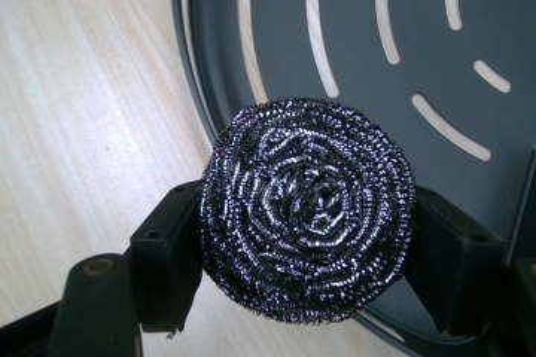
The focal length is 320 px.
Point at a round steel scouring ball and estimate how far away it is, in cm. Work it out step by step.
Location: (308, 203)
Opposite edges: (297, 321), (316, 100)
Size in the image = √((316 - 297)² + (321 - 100)²) = 222 px
True size ≈ 4.8 cm
Distance from the camera = focal length · true size / size in the image = 320 · 4.8 / 222 = 6.9 cm
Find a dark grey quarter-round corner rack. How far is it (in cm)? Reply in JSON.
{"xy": [508, 186], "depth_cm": 18.5}
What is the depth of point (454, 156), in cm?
18.7
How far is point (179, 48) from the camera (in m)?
0.192
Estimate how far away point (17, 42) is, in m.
0.195
